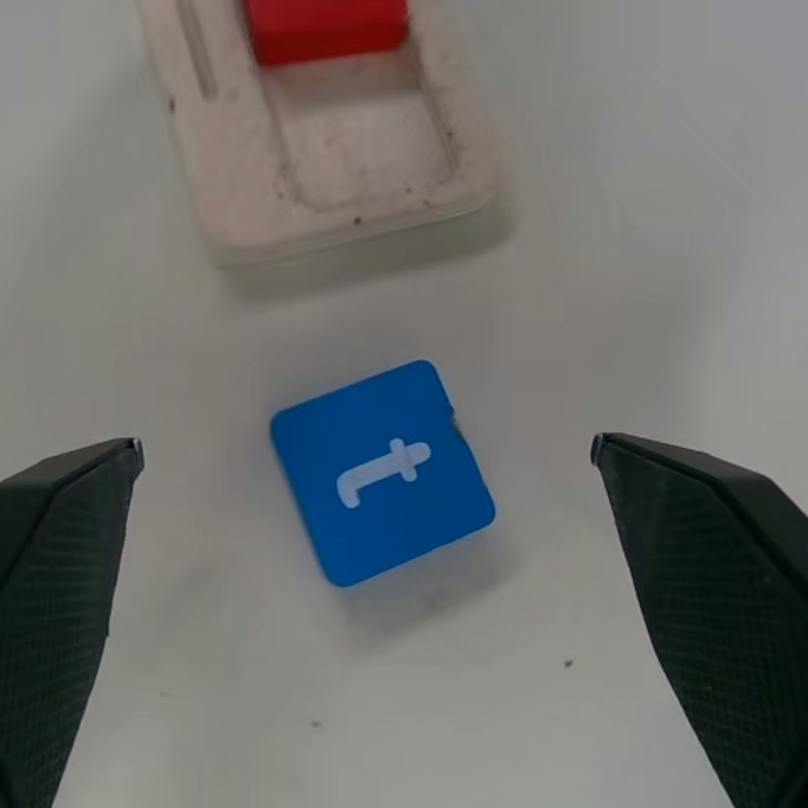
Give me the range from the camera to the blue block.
125 millimetres

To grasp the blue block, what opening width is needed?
34 millimetres

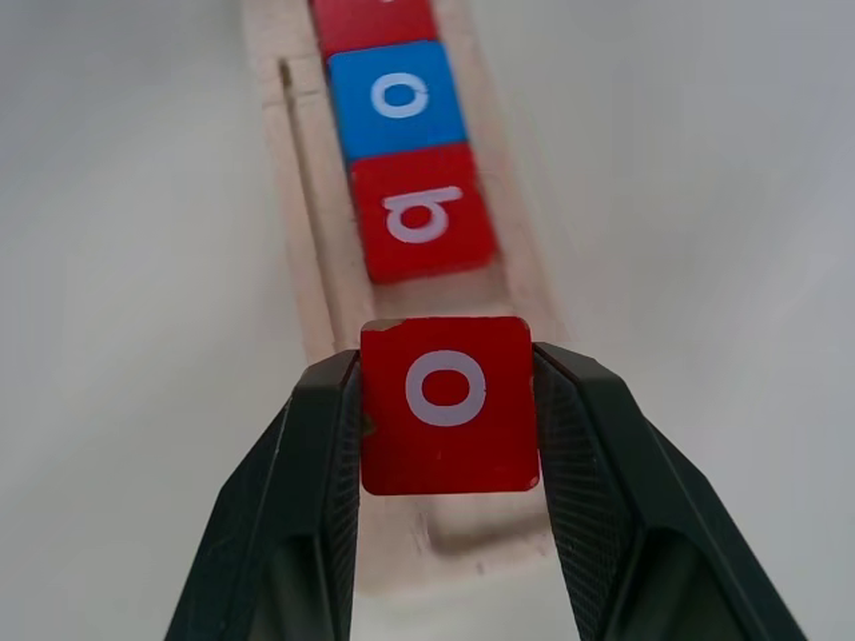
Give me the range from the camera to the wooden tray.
109 millimetres

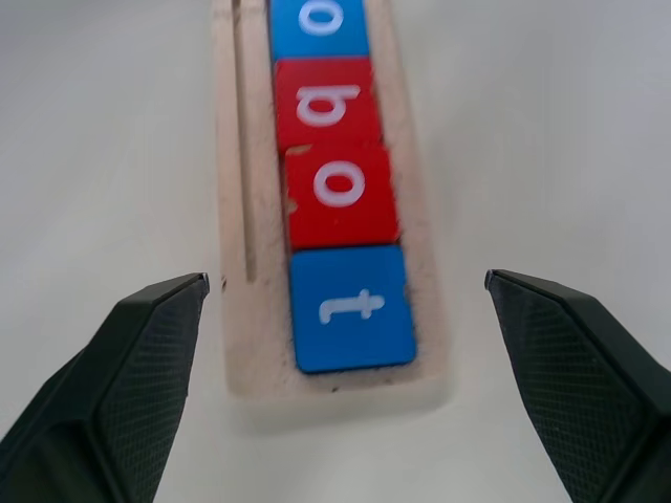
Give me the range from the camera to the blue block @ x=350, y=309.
106 millimetres

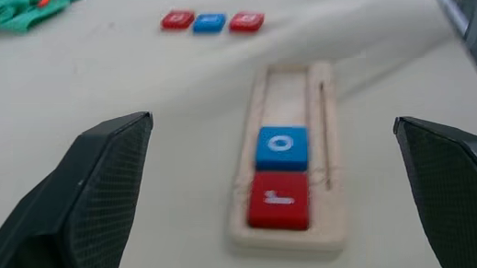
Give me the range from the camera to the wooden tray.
259 millimetres

